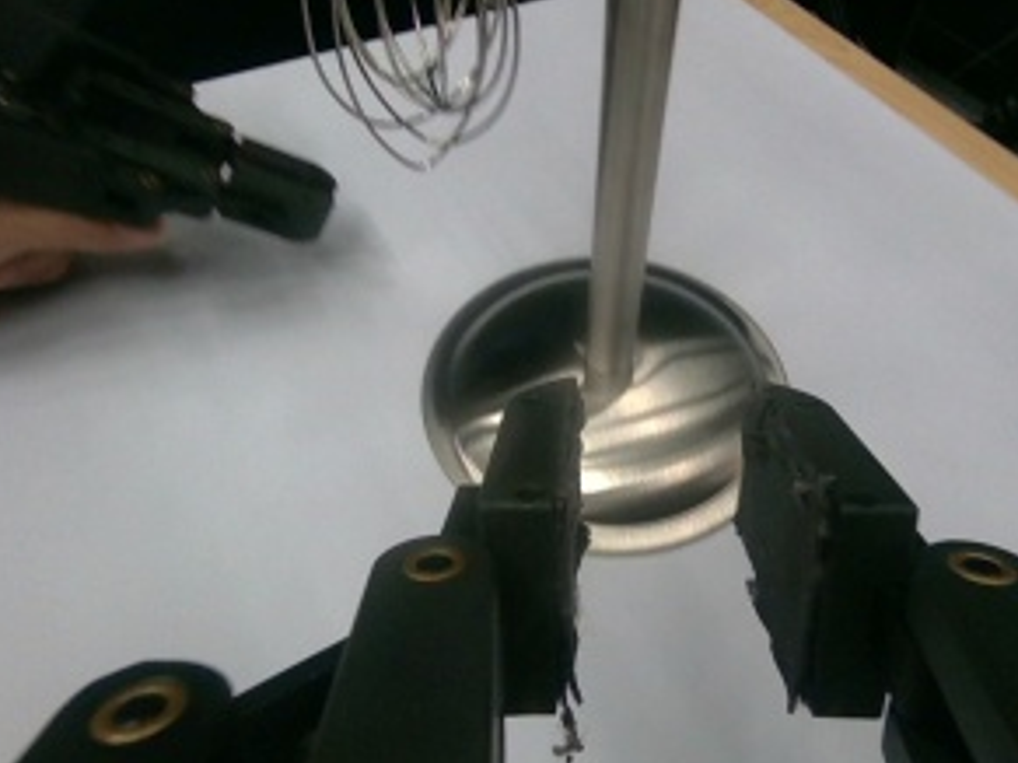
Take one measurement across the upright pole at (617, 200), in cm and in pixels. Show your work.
Physical size ~ 1.7 cm
Edge pixels: (596, 198), (652, 204)
Size in pixels = sqrt((652 - 596)**2 + (204 - 198)**2) = 56 px
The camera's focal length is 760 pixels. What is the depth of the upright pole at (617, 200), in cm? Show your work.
Depth = focal length * physical size / size in pixels = 760 * 1.7 / 56 = 23.1 cm
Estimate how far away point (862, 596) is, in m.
0.07
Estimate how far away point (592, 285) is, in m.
0.26
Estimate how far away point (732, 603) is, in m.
0.26
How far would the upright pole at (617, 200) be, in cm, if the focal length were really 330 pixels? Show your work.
Depth = focal length * physical size / size in pixels = 330 * 1.7 / 56 = 10.0 cm
